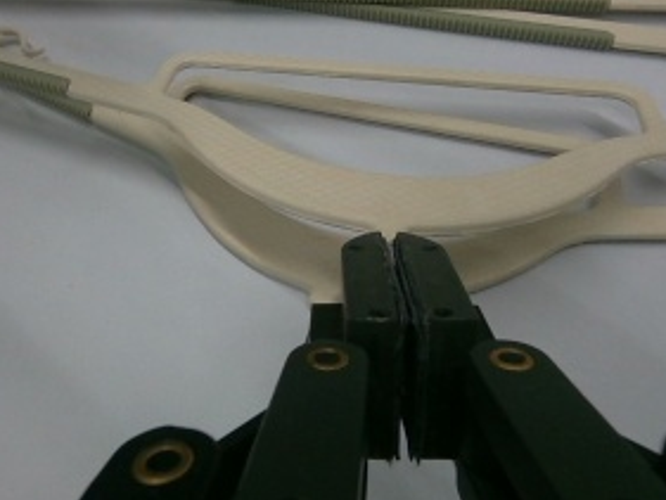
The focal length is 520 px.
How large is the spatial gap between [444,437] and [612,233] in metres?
0.100

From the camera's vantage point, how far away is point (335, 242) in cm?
14.6

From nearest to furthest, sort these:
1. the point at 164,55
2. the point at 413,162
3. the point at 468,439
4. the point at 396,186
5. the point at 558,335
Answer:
1. the point at 468,439
2. the point at 396,186
3. the point at 558,335
4. the point at 413,162
5. the point at 164,55

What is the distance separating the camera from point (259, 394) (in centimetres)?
13.6

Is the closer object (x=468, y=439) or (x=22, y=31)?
(x=468, y=439)

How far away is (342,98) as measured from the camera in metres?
0.180

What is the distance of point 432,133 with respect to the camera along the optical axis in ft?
0.561

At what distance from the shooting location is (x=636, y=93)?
0.169 metres

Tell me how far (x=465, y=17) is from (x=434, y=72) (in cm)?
2.9

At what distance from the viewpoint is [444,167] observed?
0.164 metres

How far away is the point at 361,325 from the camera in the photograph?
7.6 centimetres

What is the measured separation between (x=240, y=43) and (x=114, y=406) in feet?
0.449

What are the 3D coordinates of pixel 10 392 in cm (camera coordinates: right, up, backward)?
(-8.7, -3.9, -14.2)

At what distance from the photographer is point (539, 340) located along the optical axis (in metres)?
0.136

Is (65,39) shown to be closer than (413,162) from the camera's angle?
No

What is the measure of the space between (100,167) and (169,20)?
74mm

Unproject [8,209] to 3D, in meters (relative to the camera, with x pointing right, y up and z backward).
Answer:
(-0.106, 0.013, -0.170)

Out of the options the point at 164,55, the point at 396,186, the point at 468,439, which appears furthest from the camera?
the point at 164,55

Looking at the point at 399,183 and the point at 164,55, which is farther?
the point at 164,55

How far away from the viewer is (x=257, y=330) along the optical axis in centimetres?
14.4

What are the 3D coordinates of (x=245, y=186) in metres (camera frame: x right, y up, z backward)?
(-0.020, 0.014, -0.116)

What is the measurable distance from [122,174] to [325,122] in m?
0.071

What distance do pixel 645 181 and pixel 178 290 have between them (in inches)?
5.72
